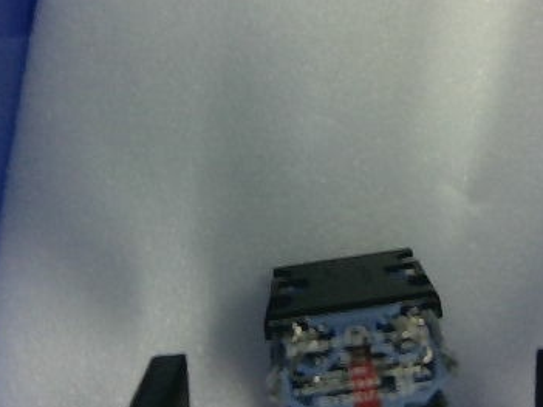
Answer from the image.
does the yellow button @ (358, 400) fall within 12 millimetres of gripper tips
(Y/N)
N
